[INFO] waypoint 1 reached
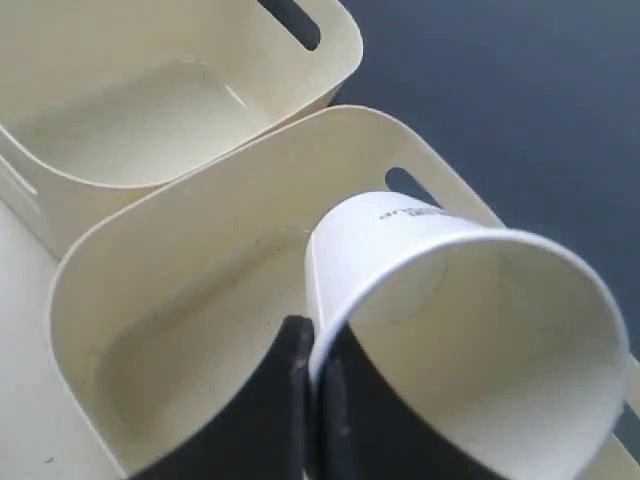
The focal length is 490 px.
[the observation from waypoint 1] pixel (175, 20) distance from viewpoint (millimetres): 420
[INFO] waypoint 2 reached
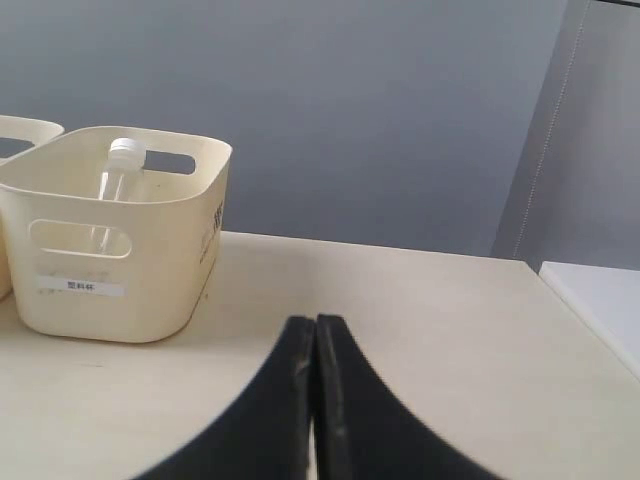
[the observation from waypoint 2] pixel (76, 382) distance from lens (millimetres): 404
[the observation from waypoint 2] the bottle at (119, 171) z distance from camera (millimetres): 607
